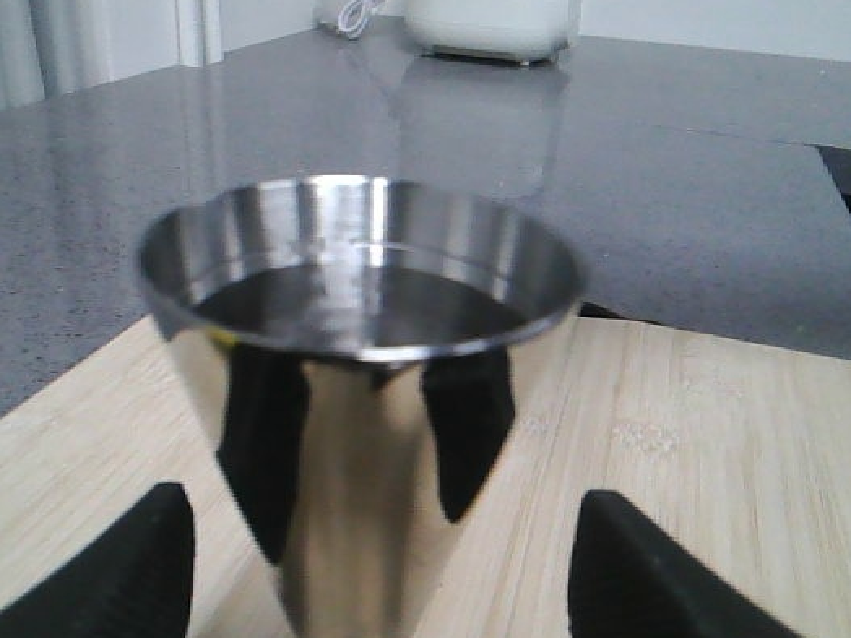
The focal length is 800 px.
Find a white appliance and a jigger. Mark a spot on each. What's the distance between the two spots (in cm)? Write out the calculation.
White appliance: pixel (473, 5), depth ≈ 93.4 cm
Jigger: pixel (361, 330), depth ≈ 9.4 cm
Difference across the image ≈ 37.3 cm
Depth difference = 93.4 - 9.4 = 84.0 cm
Straight-line distance = √(difference across the image² + depth difference²) = √(37.3² + 84.0²) = 91.9 cm
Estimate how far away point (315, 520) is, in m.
0.080
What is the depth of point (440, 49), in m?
0.975
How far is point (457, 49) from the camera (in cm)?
96.7
